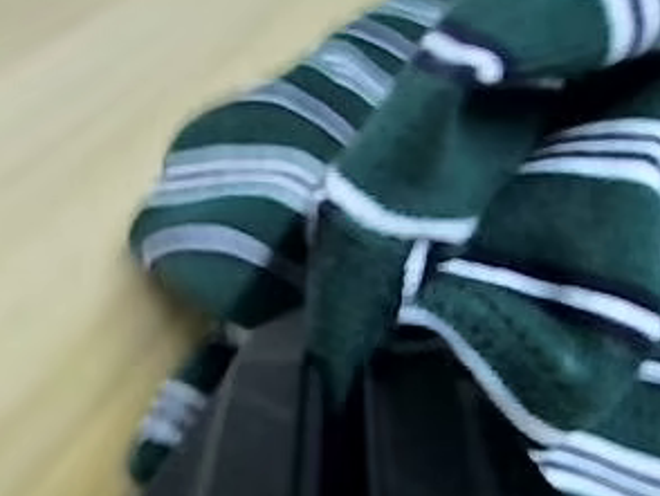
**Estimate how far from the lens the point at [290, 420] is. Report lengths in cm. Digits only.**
6.5

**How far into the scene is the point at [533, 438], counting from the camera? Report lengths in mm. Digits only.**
80

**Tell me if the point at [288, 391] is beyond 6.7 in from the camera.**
No.

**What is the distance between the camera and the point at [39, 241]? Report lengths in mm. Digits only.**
123

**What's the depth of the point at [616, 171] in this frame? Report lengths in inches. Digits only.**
3.5

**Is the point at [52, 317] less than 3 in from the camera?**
No.

